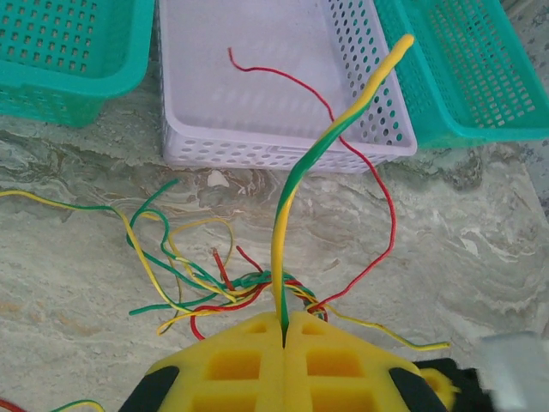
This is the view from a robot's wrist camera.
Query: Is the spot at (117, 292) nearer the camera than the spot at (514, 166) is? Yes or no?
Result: Yes.
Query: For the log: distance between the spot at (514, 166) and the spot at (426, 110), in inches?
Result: The estimated distance from the spot at (426, 110) to the spot at (514, 166) is 13.0 inches.
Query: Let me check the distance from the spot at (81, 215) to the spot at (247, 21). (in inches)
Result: Measured in 3D, the distance from the spot at (81, 215) to the spot at (247, 21) is 11.9 inches.
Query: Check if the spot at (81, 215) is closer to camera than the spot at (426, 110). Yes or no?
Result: Yes.
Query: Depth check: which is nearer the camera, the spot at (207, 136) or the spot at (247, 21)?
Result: Comparing the spot at (207, 136) and the spot at (247, 21), the smaller distance from the camera belongs to the spot at (207, 136).
